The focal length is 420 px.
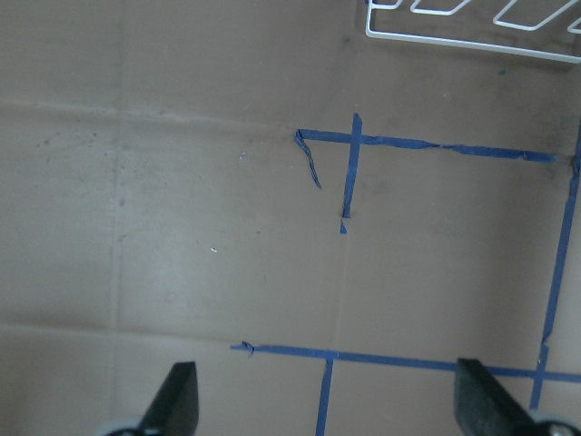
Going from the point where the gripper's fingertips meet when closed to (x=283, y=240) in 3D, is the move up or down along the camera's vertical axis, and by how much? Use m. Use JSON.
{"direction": "up", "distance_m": 0.033}

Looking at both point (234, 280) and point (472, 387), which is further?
point (234, 280)

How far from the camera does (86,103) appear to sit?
1.468 feet

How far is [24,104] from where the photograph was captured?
448 millimetres

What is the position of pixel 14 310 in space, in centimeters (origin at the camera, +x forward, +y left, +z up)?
(47.8, 31.7, -10.5)

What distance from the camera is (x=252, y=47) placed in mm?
439

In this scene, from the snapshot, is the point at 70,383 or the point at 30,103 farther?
the point at 70,383

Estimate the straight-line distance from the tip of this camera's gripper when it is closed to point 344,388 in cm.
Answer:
35.7

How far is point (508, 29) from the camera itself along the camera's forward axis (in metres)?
0.433

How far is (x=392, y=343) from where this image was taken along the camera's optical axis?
479 mm

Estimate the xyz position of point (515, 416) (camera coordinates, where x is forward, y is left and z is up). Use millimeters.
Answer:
(110, -58, -52)

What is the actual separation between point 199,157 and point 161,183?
0.051 metres

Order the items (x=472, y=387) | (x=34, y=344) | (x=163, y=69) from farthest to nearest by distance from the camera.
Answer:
(x=34, y=344), (x=163, y=69), (x=472, y=387)

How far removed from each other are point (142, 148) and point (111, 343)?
0.225 m

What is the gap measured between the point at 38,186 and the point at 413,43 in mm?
429

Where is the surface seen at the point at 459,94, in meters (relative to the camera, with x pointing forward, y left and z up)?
(0.443, -0.176, 0.129)

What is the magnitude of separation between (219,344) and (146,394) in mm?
106

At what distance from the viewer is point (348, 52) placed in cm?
43.8

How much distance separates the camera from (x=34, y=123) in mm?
451

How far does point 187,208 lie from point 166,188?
31 mm

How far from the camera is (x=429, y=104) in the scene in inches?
17.51

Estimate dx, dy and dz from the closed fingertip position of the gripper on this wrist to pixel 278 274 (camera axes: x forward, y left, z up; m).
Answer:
(0.310, 0.028, -0.006)

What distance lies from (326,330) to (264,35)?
32.5cm

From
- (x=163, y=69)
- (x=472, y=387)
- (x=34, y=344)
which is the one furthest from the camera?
(x=34, y=344)

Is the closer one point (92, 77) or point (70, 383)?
point (92, 77)

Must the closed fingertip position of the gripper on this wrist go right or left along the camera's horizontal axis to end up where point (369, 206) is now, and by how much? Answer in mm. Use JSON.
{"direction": "right", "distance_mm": 73}

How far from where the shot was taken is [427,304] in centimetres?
47.2
